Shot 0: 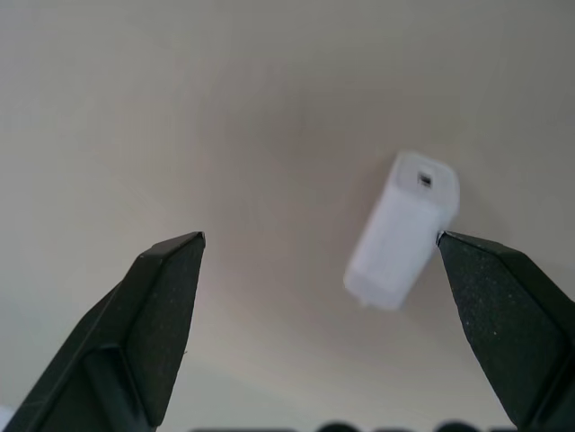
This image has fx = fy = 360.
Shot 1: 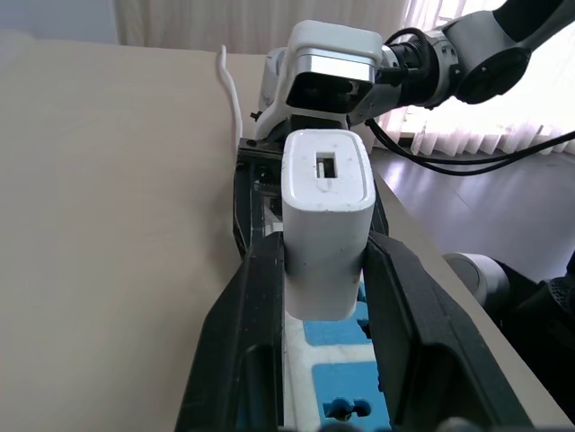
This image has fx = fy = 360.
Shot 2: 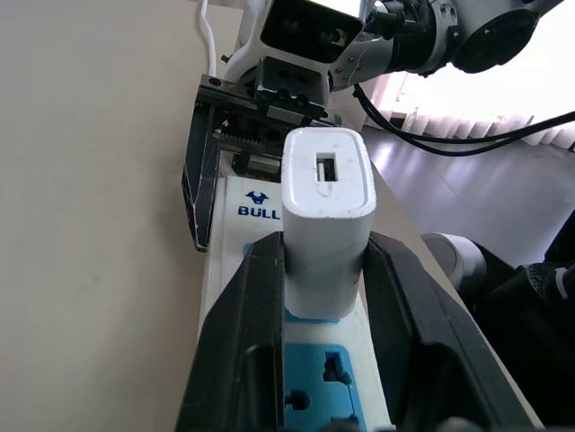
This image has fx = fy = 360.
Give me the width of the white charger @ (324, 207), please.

0.9 inches

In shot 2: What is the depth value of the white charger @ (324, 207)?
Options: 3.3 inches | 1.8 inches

3.3 inches

